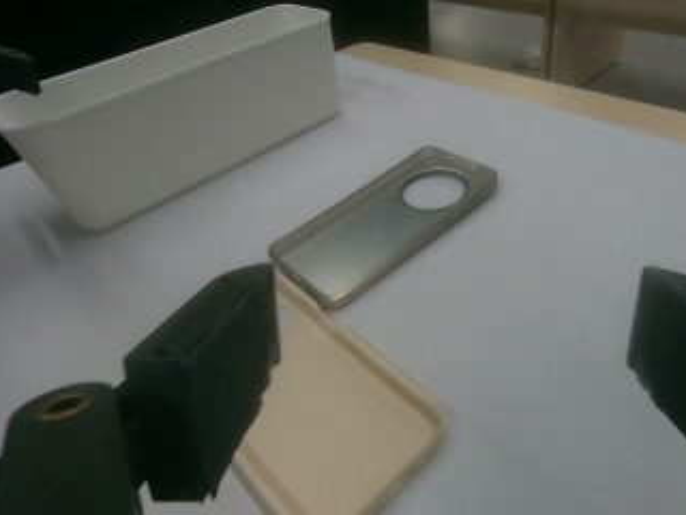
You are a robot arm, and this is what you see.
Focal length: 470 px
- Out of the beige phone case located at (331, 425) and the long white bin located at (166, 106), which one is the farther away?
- The long white bin
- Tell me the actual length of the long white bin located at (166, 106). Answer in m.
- 0.257 metres
